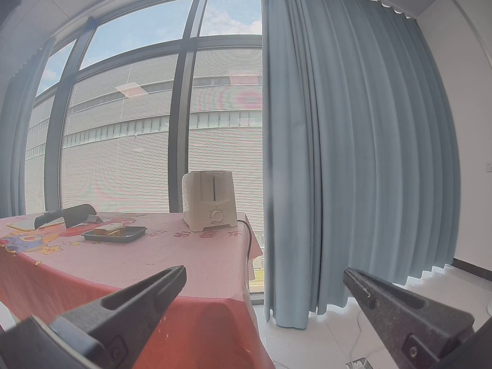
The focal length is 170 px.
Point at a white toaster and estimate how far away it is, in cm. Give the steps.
Position in the image: (209, 201)
Edges: (204, 170), (211, 227)
Size in pixels = √((211 - 204)² + (227 - 170)²) = 57 px
True size ≈ 15.3 cm
Distance = focal length × true size / size in pixels = 170 × 15.3 / 57 = 45.6 cm
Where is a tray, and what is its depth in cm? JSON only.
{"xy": [127, 237], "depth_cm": 30.5}
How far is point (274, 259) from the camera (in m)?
0.885
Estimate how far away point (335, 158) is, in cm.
91.8
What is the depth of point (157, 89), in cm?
102.2
